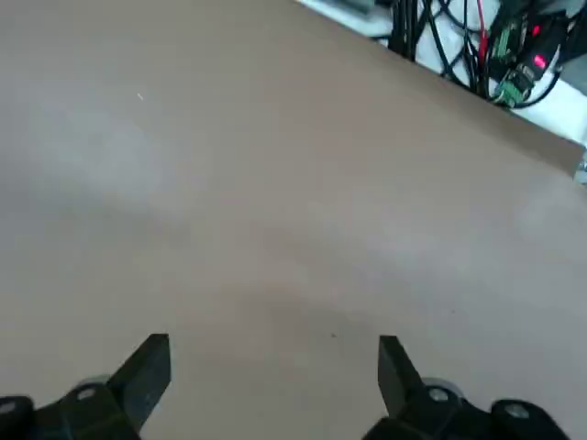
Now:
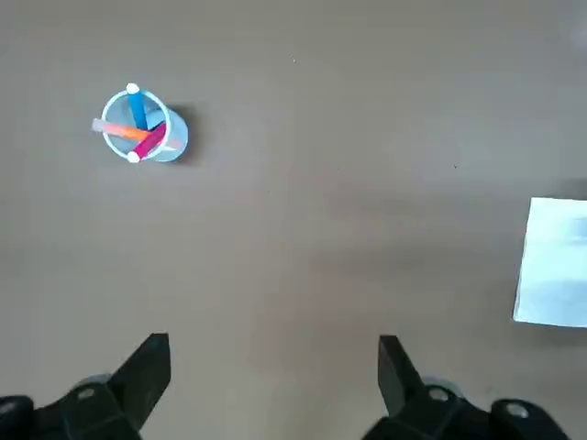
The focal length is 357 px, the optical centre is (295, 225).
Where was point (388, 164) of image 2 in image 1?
[242, 305]
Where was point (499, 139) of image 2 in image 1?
[406, 316]
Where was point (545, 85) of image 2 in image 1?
[480, 263]
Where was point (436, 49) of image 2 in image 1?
[357, 165]
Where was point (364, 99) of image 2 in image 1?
[235, 199]
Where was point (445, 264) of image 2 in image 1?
out of view
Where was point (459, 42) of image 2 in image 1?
[390, 168]
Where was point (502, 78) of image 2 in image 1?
[431, 235]
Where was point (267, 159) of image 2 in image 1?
[51, 238]
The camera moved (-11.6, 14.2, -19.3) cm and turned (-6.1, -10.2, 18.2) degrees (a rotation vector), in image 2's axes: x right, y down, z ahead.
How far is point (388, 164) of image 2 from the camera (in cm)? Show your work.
Same point in image 1: (242, 305)
Lens distortion: small
Corrected for the turn = (242, 305) rotated by (6.1, 10.2, -18.2) degrees = (326, 268)
Parallax in y = 268 − 164 = 104 px
Pixels from centre = 268 − 225 = 43 px
Depth = (focal length × move down − pixels from centre × move ahead) / parallax = (357 × 14.2 − 43 × (-19.3)) / 104 = (5069.4 − (-829.9)) / 104 = 5899.3 / 104 = 56.7 cm
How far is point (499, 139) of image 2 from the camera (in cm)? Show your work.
Same point in image 1: (406, 316)
Lens distortion: small
Corrected for the turn = (406, 316) rotated by (6.1, 10.2, -18.2) degrees = (496, 231)
Parallax in y = 231 − 139 = 92 px
Pixels from centre = 231 − 225 = 6 px
Depth = (focal length × move down − pixels from centre × move ahead) / parallax = (357 × 14.2 − 6 × (-19.3)) / 92 = (5069.4 − (-115.8)) / 92 = 5185.2 / 92 = 56.4 cm
